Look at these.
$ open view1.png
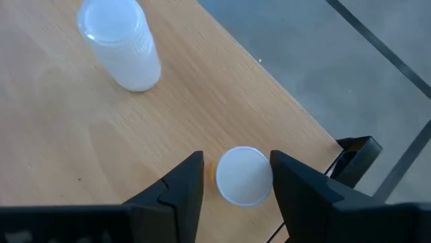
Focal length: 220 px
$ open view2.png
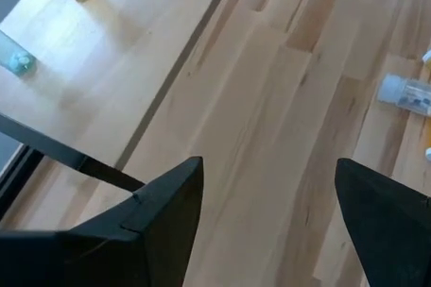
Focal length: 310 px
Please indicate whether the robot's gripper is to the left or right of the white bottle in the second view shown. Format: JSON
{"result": "left"}
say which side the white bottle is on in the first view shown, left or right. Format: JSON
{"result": "left"}
